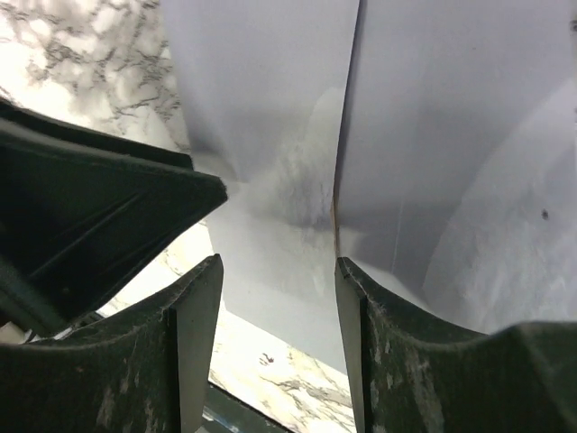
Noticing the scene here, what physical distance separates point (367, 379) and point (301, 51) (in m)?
0.107

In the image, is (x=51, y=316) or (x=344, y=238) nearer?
(x=51, y=316)

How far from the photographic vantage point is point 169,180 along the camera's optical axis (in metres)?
0.140

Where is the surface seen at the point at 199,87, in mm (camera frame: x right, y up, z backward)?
(-42, 60, -160)

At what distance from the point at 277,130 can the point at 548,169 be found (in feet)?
0.314

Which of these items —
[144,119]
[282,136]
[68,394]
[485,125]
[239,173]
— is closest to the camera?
[68,394]

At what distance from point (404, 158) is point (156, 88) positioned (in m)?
0.128

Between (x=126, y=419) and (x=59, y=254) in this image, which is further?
(x=59, y=254)

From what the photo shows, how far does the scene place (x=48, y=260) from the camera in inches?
4.73

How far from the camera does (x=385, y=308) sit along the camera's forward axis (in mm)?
89

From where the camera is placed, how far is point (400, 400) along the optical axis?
62 mm

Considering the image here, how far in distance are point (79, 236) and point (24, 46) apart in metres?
0.186

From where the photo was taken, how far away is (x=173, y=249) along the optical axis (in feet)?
0.834

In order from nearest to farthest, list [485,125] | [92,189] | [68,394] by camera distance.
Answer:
[68,394] < [485,125] < [92,189]

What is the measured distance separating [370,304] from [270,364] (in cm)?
19.4

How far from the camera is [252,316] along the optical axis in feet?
0.782

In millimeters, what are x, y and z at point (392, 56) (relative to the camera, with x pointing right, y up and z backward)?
(31, 50, -109)

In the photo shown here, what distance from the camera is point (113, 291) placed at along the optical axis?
132 millimetres

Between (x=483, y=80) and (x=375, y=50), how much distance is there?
0.033 m

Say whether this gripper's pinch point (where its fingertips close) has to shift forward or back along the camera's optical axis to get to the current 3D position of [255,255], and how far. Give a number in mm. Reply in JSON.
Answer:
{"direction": "forward", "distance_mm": 51}

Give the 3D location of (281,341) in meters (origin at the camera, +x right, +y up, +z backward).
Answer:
(-0.006, -0.081, -0.235)

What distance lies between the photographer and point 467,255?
0.421 feet

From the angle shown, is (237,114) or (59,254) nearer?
(59,254)

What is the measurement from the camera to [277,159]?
15.6 centimetres

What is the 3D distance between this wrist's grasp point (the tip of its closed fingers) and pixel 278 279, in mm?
52

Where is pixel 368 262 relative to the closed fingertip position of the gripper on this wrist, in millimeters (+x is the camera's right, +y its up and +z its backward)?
(40, 0, -7)

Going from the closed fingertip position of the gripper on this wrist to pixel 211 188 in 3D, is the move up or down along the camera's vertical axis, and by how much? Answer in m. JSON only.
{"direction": "up", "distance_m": 0.033}
